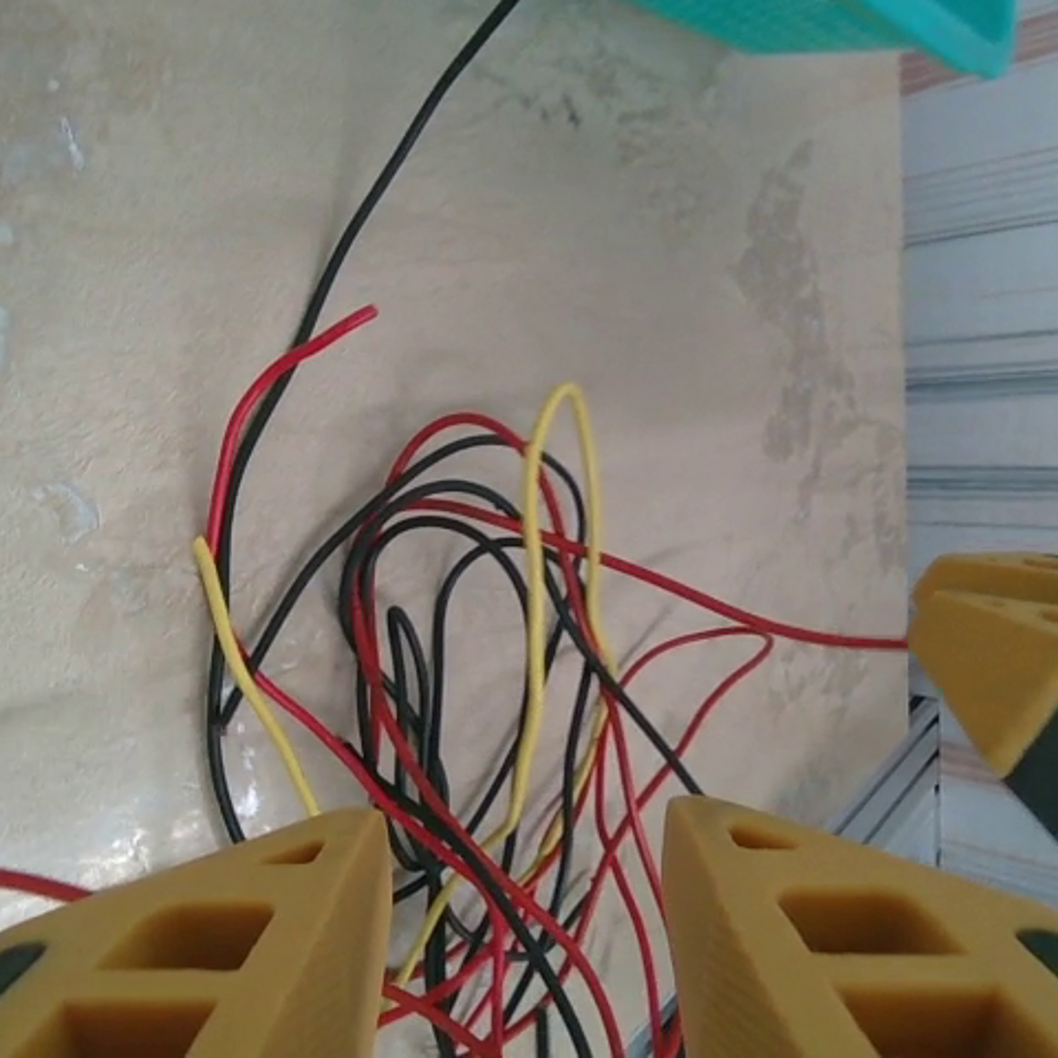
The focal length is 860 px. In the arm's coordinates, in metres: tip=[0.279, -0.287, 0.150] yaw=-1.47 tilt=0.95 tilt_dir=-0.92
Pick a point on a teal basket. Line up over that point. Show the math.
Teal basket: pixel (968, 34)
Spot straight below the gripper: (29, 674)
Gap right in the picture ≈ 0.270 m
Gap up in the picture ≈ 0.209 m
Picture right, in the arm's axes = (cos(yaw), sin(yaw)) = (cos(-1.47), sin(-1.47)) = (0.101, -0.995)
Picture up, in the arm's axes = (-sin(yaw), cos(yaw)) = (0.995, 0.101)
Move = gap right * picture right + gap up * picture up = 0.270 * (0.101, -0.995) + 0.209 * (0.995, 0.101) = (0.235, -0.248) m
Target = tip + move = (0.279, -0.287) + (0.235, -0.248) = (0.514, -0.535) m
Length of the move = sqrt(0.235^2 + (-0.248)^2) = 0.342 m
Lined up to begin with (within 0.02 m)? 0.342 >= 0.02, so no
